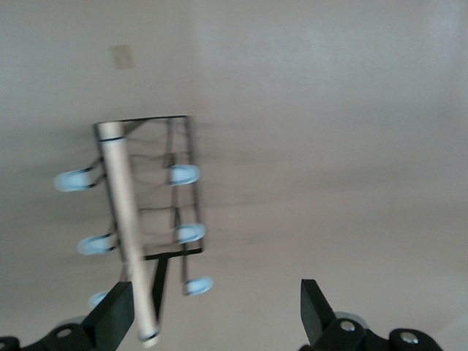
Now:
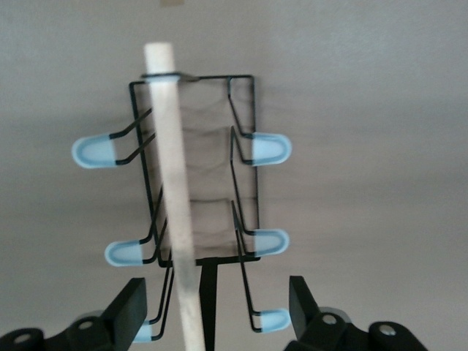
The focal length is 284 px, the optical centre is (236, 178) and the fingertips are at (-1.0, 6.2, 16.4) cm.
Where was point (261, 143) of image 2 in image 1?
[179, 171]
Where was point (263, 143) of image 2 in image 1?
[181, 171]
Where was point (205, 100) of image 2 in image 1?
[153, 134]
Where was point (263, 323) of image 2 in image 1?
[190, 289]
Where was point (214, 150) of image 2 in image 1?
[162, 170]
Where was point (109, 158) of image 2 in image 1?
[81, 184]
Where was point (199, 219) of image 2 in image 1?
[154, 222]
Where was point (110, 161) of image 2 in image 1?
[81, 186]
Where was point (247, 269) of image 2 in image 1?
[189, 259]
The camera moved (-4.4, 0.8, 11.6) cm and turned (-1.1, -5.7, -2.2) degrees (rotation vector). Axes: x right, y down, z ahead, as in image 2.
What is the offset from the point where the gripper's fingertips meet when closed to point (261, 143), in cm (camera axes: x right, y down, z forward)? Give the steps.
Same point in image 1: (179, 171)
Lens distortion: small
With the camera's turn undone = (179, 171) rotated by (1.1, 5.7, 2.2) degrees = (208, 164)
Parallax in x = 208 − 261 = -53 px
Pixels from centre = 208 − 236 = -28 px
Depth = (focal length × move right − pixels from centre × move ahead) / parallax = (284 × (-4.4) − (-28) × 11.6) / (-53) = (-1249.6 − (-324.8)) / (-53) = -924.8 / (-53) = 17.4 cm
Right of the camera = (x − centre x) × depth / focal length = (261 − 236) × 17.4 / 284 = 1.5 cm
Down from the camera = (y − centre y) × depth / focal length = (143 − 178) × 17.4 / 284 = -2.1 cm
Offset = (right, down, depth) − fingertips = (1.5, -2.1, 17.4) − (-1.0, 6.2, 16.4) = (2.5, -8.3, 1.0) cm
Would closing now pinch that exact spot? no
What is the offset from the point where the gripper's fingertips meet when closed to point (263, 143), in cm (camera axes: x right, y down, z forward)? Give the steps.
Same point in image 1: (181, 171)
Lens distortion: small
With the camera's turn undone = (181, 171) rotated by (1.1, 5.7, 2.2) degrees = (210, 164)
Parallax in x = 210 − 263 = -53 px
Pixels from centre = 210 − 236 = -26 px
Depth = (focal length × move right − pixels from centre × move ahead) / parallax = (284 × (-4.4) − (-26) × 11.6) / (-53) = (-1249.6 − (-301.6)) / (-53) = -948 / (-53) = 17.9 cm
Right of the camera = (x − centre x) × depth / focal length = (263 − 236) × 17.9 / 284 = 1.7 cm
Down from the camera = (y − centre y) × depth / focal length = (143 − 178) × 17.9 / 284 = -2.2 cm
Offset = (right, down, depth) − fingertips = (1.7, -2.2, 17.9) − (-1.0, 6.2, 16.4) = (2.7, -8.4, 1.5) cm
Would closing now pinch that exact spot? no
